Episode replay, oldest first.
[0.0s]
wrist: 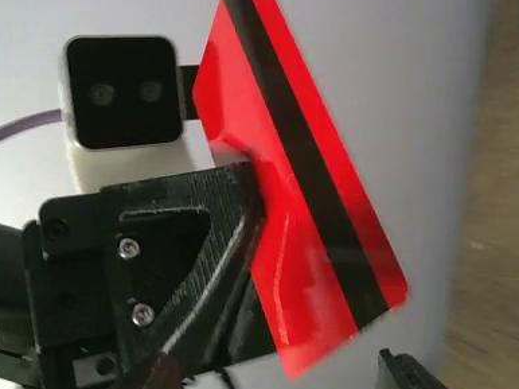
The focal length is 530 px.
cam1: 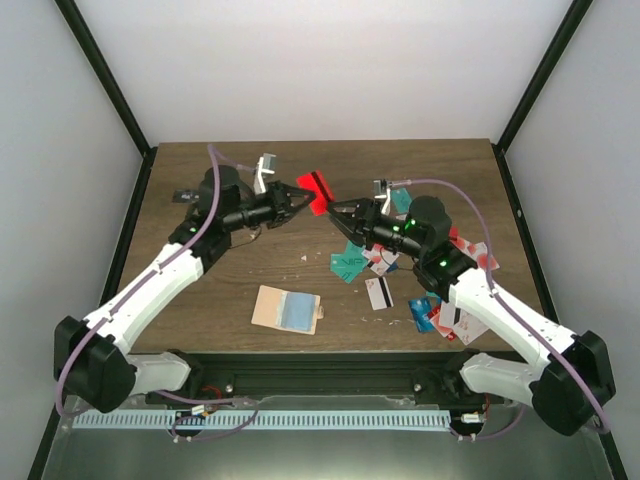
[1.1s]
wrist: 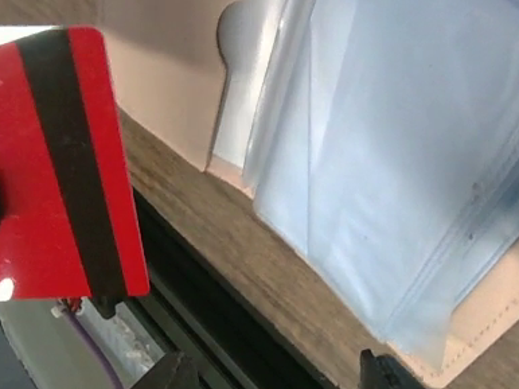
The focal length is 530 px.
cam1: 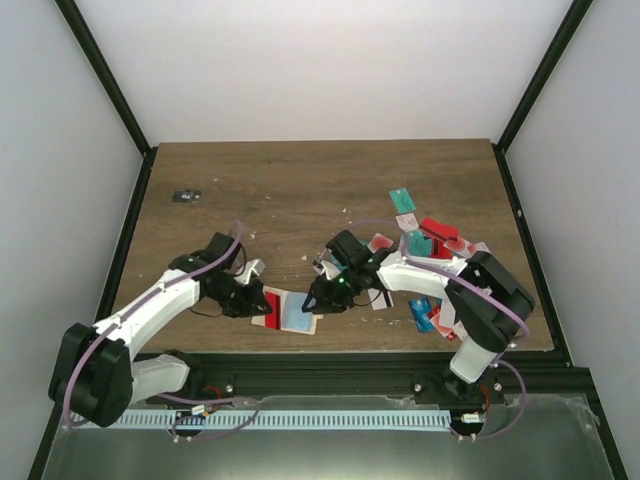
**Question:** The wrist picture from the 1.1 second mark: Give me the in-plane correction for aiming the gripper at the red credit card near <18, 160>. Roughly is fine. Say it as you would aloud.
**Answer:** Left: sixty-two millimetres / up: twenty-six millimetres.

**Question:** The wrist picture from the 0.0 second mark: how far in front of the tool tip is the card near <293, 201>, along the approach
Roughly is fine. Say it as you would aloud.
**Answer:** Thirty millimetres.

